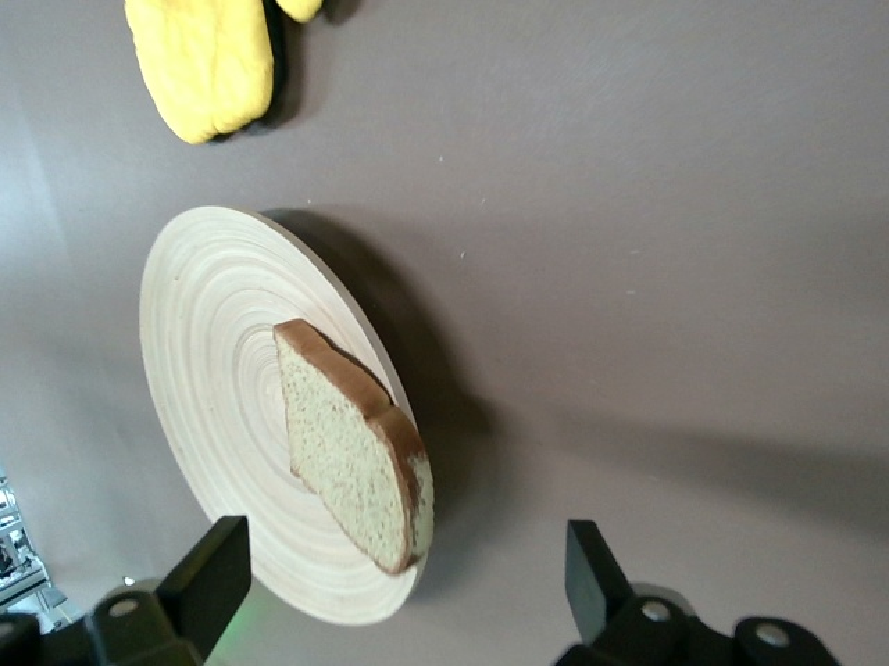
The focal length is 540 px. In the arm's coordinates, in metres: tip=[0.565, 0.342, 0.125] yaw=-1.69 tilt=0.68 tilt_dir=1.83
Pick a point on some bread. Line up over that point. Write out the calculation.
Bread: pixel (356, 447)
Spot straight below the gripper: (575, 388)
Gap right in the picture ≈ -0.093 m
Gap up in the picture ≈ -0.037 m
Picture right, in the arm's axes = (cos(yaw), sin(yaw)) = (cos(-1.69), sin(-1.69)) = (-0.119, -0.993)
Picture up, in the arm's axes = (-sin(yaw), cos(yaw)) = (0.993, -0.119)
Move = gap right * picture right + gap up * picture up = -0.093 * (-0.119, -0.993) + (-0.037) * (0.993, -0.119) = (-0.026, 0.097) m
Target = tip + move = (0.565, 0.342) + (-0.026, 0.097) = (0.539, 0.439) m
Length of the move = sqrt((-0.026)^2 + 0.097^2) = 0.100 m
Lined up already (within 0.02 m)? 0.100 >= 0.02, so no
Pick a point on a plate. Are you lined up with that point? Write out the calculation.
Plate: pixel (227, 276)
Spot straight below the gripper: (575, 388)
Gap right in the picture ≈ -0.240 m
Gap up in the picture ≈ 0.027 m
Picture right, in the arm's axes = (cos(yaw), sin(yaw)) = (cos(-1.69), sin(-1.69)) = (-0.119, -0.993)
Picture up, in the arm's axes = (-sin(yaw), cos(yaw)) = (0.993, -0.119)
Move = gap right * picture right + gap up * picture up = -0.240 * (-0.119, -0.993) + 0.027 * (0.993, -0.119) = (0.055, 0.235) m
Target = tip + move = (0.565, 0.342) + (0.055, 0.235) = (0.620, 0.577) m
Length of the move = sqrt(0.055^2 + 0.235^2) = 0.241 m
Lined up (within 0.02 m)? 0.241 >= 0.02, so no
